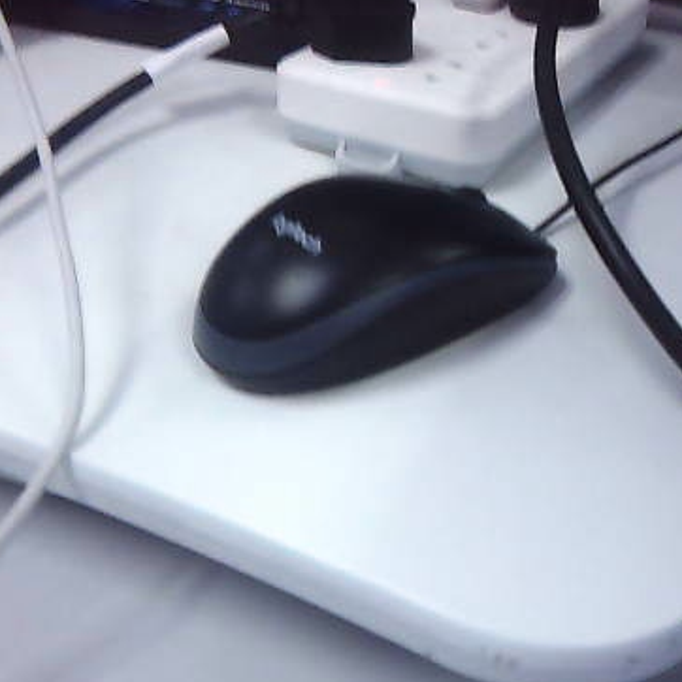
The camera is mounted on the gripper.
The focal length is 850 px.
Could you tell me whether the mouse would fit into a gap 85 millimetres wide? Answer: Yes
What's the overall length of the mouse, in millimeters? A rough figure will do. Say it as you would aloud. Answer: Ninety-four millimetres
